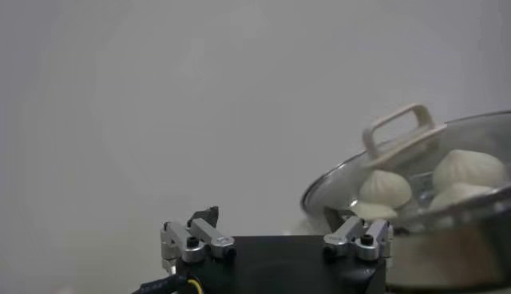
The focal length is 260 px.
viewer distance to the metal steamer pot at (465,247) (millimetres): 195
